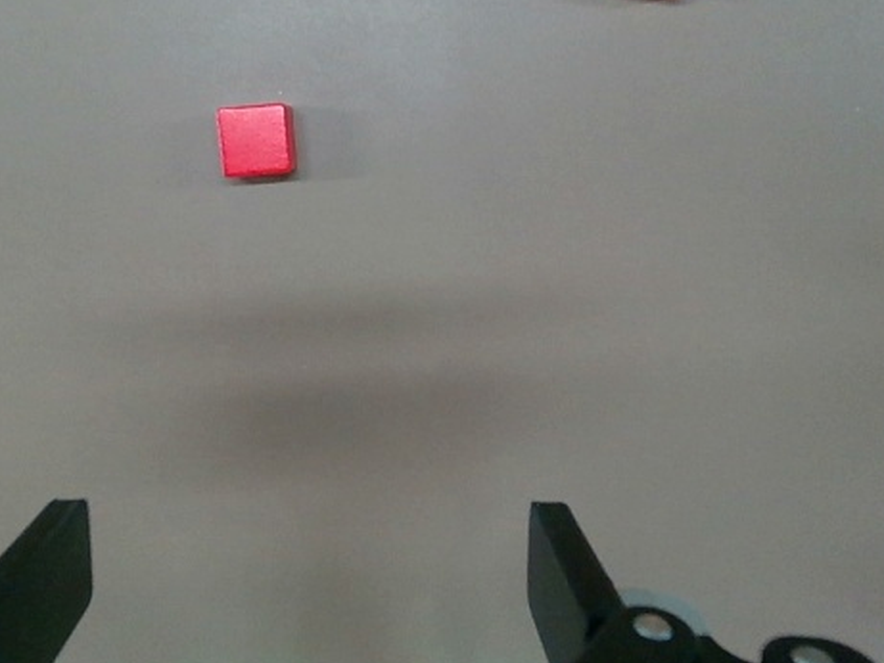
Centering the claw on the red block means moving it 64 millimetres left and 99 millimetres up.
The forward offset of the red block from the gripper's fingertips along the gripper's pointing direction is 378 millimetres.
